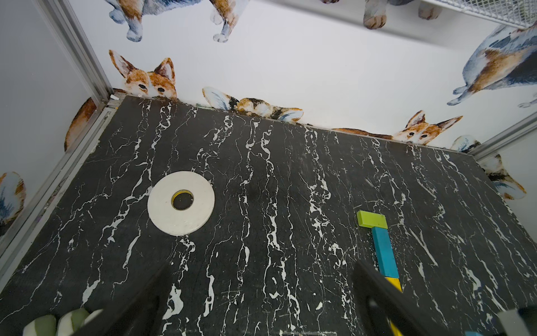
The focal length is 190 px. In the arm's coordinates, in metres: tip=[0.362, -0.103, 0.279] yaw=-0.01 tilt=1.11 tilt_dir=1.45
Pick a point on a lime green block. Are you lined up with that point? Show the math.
Lime green block: pixel (370, 219)
Spot straight below the gripper: (227, 297)
Gap right in the image ≈ 0.291 m
Gap up in the image ≈ 0.132 m
Image right, in the arm's axes = (cos(yaw), sin(yaw)) = (cos(-0.01), sin(-0.01)) = (1.000, -0.010)
Image up, in the arm's axes = (-sin(yaw), cos(yaw)) = (0.010, 1.000)
Move = gap right × image right + gap up × image up = 0.291 × (1.000, -0.010) + 0.132 × (0.010, 1.000) = (0.292, 0.129) m
New position = tip + move = (0.362, -0.103) + (0.292, 0.129) = (0.654, 0.026) m
Length of the move = √(0.292² + 0.129²) = 0.319 m
Lined up (within 0.02 m)? 0.319 ≥ 0.02, so no
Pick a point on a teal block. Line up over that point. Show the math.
Teal block: pixel (381, 237)
Spot straight below the gripper: (227, 297)
Gap right in the image ≈ 0.304 m
Gap up in the image ≈ 0.098 m
Image right, in the arm's axes = (cos(yaw), sin(yaw)) = (cos(-0.01), sin(-0.01)) = (1.000, -0.010)
Image up, in the arm's axes = (-sin(yaw), cos(yaw)) = (0.010, 1.000)
Move = gap right × image right + gap up × image up = 0.304 × (1.000, -0.010) + 0.098 × (0.010, 1.000) = (0.305, 0.095) m
New position = tip + move = (0.362, -0.103) + (0.305, 0.095) = (0.667, -0.008) m
Length of the move = √(0.305² + 0.095²) = 0.319 m
Lined up already (within 0.02 m)? 0.319 ≥ 0.02, so no
